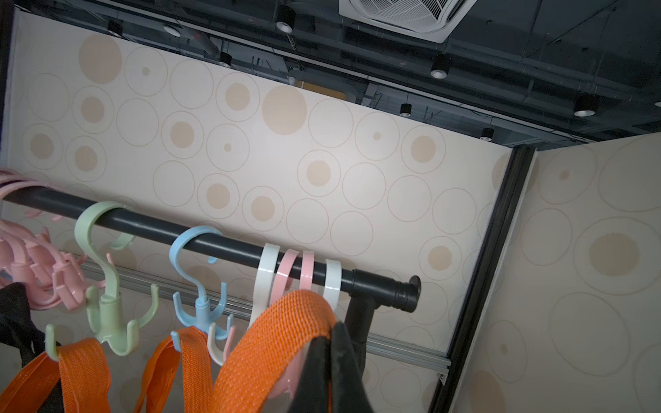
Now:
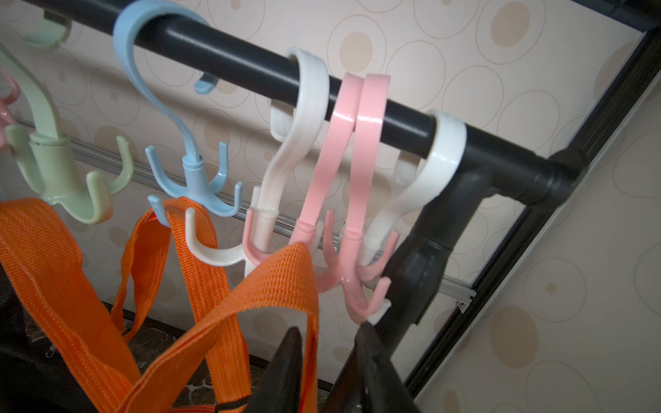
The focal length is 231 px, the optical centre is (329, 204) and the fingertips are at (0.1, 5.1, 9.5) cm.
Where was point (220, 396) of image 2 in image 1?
out of view
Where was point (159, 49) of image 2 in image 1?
[191, 249]
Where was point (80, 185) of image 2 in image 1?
[122, 326]
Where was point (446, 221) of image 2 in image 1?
[357, 326]
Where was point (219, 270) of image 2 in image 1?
[209, 387]
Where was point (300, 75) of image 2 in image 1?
[261, 255]
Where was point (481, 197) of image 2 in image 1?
[372, 309]
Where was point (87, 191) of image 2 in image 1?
[126, 332]
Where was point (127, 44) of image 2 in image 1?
[177, 253]
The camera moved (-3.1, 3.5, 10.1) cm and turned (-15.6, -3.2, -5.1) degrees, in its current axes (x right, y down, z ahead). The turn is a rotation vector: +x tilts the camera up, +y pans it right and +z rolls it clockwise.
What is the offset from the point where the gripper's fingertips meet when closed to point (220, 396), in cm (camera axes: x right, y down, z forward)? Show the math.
In image 1: out of view, so can't triangulate
Depth: about 18.7 cm
Right of the camera: about -8.8 cm
Down from the camera: about 14.5 cm
From the fingertips = (right, down, depth) - fingertips = (-8.8, 14.5, 18.7) - (0.1, 5.1, 9.5) = (-8.9, 9.4, 9.2) cm
Between the fingers? no
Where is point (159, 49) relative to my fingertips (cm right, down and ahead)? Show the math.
In image 1: (191, 249)
Lens distortion: small, but non-square pixels can throw off triangulation
Depth: about 10.3 cm
Right of the camera: about -7.6 cm
Down from the camera: about -6.5 cm
From the fingertips = (right, down, depth) - fingertips = (-7.6, -6.5, 10.3) - (0.1, 5.1, 9.5) = (-7.7, -11.6, 0.8) cm
Between the fingers? no
